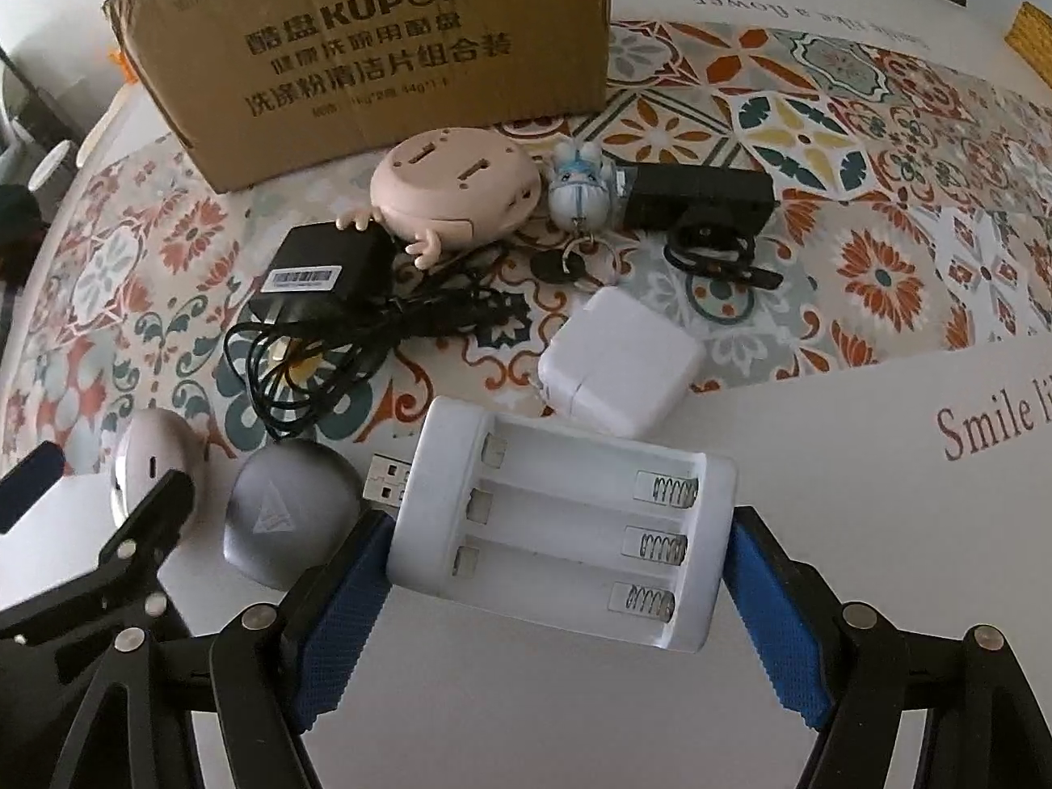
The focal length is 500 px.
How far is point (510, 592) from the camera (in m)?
0.102
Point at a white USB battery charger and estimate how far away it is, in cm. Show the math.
Location: (526, 519)
Endpoints: (524, 619), (565, 427)
Size in the image = √((565 - 524)² + (619 - 427)²) = 196 px
True size ≈ 4.4 cm
Distance from the camera = focal length × true size / size in the image = 500 × 4.4 / 196 = 11.2 cm
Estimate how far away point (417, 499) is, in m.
0.106
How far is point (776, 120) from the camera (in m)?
0.247
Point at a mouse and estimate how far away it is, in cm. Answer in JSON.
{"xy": [297, 493], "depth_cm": 14.3}
